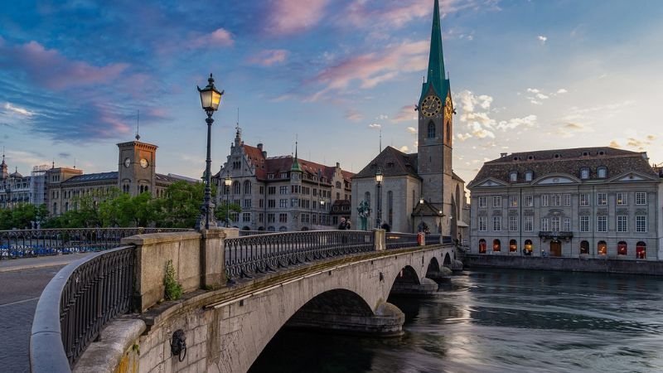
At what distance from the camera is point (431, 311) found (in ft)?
108

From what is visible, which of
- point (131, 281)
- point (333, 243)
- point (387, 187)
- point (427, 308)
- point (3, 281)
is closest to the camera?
point (131, 281)

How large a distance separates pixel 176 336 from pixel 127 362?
7.18 ft

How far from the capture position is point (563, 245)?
67.2 m

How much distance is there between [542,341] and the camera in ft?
80.6

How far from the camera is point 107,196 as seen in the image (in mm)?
73125

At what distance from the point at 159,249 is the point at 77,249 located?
15336 millimetres

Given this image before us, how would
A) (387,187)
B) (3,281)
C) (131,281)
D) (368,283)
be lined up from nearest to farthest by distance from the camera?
(131,281) → (3,281) → (368,283) → (387,187)

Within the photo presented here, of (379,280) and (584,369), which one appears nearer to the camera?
(584,369)

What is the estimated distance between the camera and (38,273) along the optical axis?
12742 millimetres

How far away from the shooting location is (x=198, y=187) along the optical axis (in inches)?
2085

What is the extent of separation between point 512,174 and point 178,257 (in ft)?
230

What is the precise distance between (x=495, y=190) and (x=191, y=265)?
69023mm

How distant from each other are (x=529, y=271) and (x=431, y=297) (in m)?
27.9

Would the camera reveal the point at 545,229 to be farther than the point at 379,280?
Yes

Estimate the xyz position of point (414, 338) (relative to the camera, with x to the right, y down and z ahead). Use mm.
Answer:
(4141, 7562, 24797)

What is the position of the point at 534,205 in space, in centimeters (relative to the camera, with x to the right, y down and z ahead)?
(2840, 260, 6962)

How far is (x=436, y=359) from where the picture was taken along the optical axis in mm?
21141

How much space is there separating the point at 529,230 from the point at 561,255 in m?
5.25

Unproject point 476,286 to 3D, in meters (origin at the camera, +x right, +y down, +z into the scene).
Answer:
(13.33, 9.21, 45.97)

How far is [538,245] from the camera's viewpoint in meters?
68.9

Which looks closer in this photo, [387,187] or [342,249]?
[342,249]

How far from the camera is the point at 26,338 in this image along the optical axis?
6199 mm
